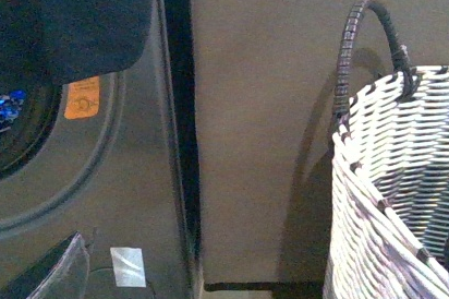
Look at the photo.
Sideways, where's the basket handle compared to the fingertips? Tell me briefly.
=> It comes to 16 cm to the right.
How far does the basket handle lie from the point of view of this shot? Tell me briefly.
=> Close to 41 cm.
